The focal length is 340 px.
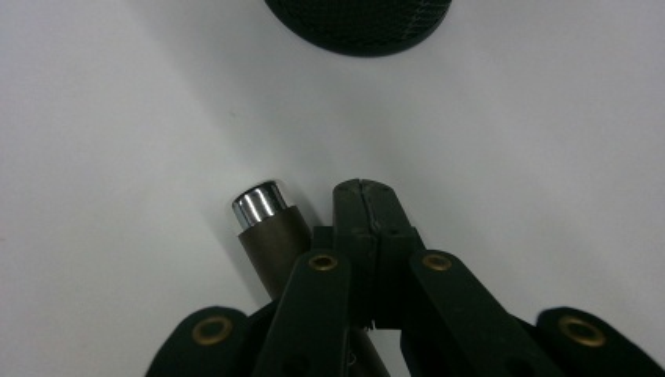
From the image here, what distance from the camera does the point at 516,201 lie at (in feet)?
0.417

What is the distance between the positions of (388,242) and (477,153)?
8.0 centimetres

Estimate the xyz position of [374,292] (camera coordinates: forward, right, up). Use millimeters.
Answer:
(70, 9, -22)

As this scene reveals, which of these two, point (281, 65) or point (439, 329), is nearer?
point (439, 329)

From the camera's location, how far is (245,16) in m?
0.129

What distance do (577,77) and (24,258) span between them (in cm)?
21.2

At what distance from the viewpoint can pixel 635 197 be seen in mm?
135

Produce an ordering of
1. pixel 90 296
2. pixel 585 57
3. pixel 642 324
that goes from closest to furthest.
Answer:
pixel 90 296 < pixel 642 324 < pixel 585 57

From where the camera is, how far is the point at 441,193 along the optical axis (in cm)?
12.4

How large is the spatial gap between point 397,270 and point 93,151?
104 millimetres

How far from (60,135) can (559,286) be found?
178mm

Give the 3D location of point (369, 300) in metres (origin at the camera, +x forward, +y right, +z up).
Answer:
(0.071, 0.008, -0.023)

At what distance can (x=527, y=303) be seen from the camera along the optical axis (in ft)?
0.389

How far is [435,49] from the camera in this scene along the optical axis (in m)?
0.137

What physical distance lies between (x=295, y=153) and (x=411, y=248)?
0.208ft

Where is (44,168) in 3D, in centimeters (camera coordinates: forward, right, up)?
(10.7, -9.1, 0.6)

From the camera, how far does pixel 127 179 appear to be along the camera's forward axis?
11.0 centimetres

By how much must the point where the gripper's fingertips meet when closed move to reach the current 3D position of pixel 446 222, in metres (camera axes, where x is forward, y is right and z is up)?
(0.009, 0.032, -0.006)

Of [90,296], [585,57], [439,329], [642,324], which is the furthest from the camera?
[585,57]

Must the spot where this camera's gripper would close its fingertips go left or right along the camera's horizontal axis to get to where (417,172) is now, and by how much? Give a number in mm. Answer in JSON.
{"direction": "right", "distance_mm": 23}

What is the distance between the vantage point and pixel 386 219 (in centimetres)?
7.3

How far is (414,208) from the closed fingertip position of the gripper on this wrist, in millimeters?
22

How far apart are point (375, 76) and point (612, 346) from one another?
0.354 ft

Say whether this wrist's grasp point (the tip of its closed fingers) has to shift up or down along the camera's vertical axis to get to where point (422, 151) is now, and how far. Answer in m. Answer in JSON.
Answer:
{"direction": "up", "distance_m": 0.020}

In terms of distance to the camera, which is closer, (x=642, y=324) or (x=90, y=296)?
(x=90, y=296)

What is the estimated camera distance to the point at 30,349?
0.095 metres
